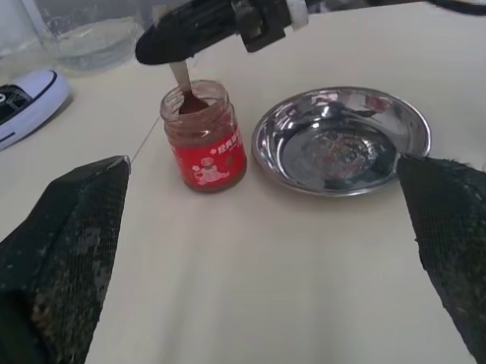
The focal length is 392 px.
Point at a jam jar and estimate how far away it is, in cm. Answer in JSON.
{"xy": [206, 142], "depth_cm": 29.0}
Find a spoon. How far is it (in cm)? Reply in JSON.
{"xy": [182, 85], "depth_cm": 29.7}
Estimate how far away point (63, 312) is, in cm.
6.3
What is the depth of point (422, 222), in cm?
8.8
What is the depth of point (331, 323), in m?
0.219
